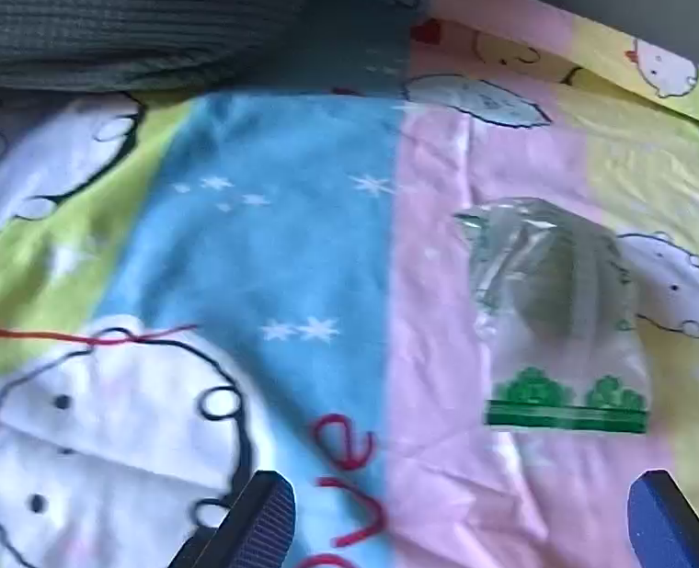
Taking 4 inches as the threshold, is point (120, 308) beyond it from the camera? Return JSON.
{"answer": true}
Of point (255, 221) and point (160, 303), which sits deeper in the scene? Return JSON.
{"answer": "point (255, 221)"}
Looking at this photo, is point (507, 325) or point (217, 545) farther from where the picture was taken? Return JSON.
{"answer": "point (507, 325)"}
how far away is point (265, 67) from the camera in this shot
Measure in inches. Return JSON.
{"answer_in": 13.4}
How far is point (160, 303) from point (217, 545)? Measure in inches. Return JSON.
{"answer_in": 5.6}
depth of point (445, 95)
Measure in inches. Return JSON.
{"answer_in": 14.6}
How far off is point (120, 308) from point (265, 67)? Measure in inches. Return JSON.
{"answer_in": 7.8}
